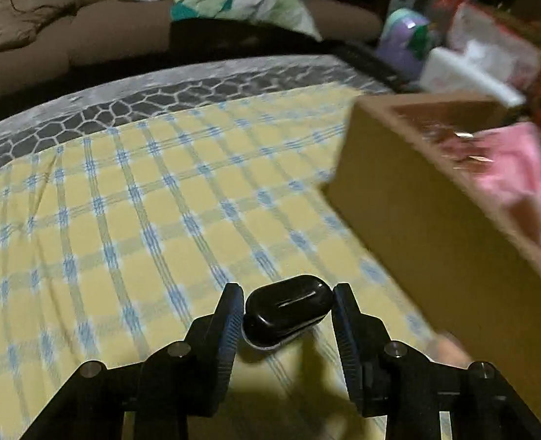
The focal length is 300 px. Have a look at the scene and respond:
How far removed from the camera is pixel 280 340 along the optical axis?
0.357 feet

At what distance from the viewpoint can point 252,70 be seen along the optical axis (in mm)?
392

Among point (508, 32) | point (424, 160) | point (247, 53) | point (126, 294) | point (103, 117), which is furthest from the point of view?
point (247, 53)

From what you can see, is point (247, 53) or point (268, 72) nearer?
point (268, 72)

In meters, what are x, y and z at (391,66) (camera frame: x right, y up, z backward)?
(0.202, 0.259, -0.436)

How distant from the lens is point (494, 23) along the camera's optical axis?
0.328m

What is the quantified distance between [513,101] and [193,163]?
1.457ft

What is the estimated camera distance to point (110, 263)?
0.168 metres

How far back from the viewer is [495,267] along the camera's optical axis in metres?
0.115

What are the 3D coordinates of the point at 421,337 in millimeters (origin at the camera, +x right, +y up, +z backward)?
(93, -73, -162)

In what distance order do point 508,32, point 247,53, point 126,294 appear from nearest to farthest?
point 126,294, point 508,32, point 247,53

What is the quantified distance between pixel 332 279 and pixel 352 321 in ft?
0.303

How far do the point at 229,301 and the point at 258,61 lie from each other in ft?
1.369

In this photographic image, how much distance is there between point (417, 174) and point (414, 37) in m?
0.486

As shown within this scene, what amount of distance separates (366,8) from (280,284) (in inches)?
59.74

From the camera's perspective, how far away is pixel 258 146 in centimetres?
26.5

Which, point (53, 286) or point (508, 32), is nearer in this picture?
point (53, 286)

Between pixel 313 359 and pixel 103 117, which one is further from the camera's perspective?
pixel 103 117

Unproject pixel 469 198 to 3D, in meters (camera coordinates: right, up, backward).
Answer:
(0.092, 0.010, -0.119)

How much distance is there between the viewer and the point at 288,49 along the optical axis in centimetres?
89.0

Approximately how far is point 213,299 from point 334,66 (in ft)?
1.473

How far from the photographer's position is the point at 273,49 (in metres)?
0.866

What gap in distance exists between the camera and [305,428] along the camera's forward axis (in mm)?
122
